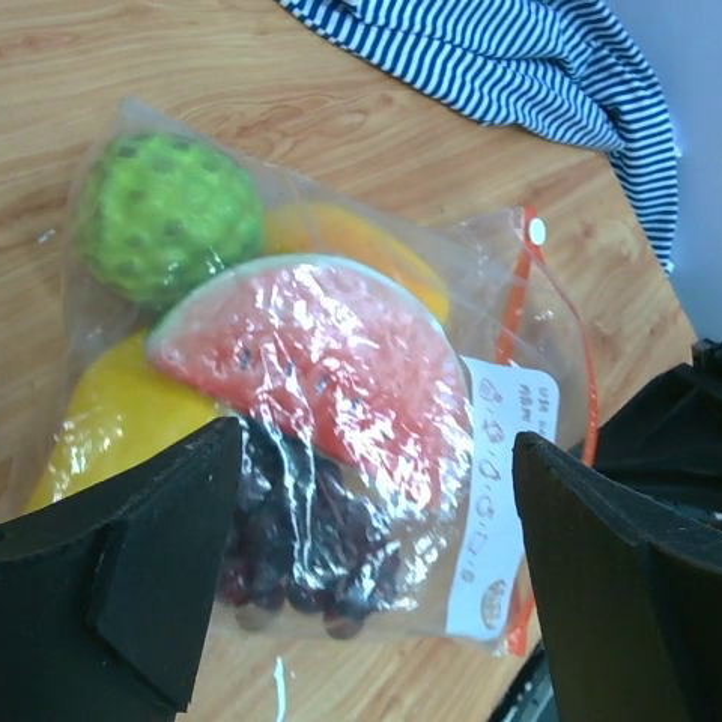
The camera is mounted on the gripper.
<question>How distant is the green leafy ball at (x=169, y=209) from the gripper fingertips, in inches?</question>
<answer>around 5.4 in</answer>
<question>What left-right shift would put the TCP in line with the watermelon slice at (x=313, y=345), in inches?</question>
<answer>1.1 in to the left</answer>
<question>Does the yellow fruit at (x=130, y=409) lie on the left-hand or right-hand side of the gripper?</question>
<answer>left</answer>
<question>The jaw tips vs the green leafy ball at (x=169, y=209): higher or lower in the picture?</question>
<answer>lower</answer>
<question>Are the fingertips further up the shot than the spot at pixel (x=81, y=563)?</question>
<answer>yes</answer>
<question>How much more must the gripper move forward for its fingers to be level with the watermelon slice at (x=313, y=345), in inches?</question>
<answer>around 3.1 in</answer>
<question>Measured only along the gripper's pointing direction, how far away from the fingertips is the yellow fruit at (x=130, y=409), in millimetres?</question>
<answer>around 43 mm</answer>
